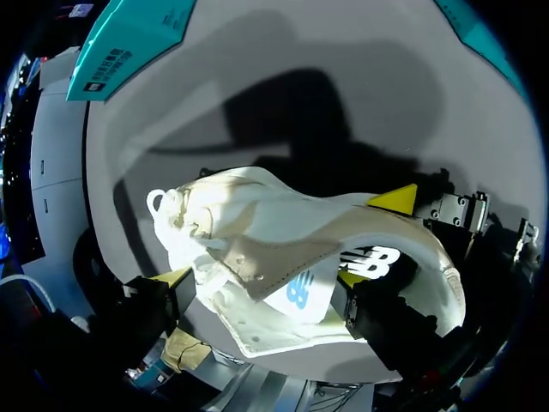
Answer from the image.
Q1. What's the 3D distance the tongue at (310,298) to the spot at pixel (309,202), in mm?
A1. 56 millimetres

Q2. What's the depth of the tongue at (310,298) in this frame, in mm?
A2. 84 millimetres

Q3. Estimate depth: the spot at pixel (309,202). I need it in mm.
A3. 109 millimetres

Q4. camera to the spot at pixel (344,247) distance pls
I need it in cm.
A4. 7.3 centimetres

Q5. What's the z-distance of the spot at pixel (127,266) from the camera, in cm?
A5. 39.0 centimetres

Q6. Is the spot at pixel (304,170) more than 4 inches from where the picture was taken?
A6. Yes

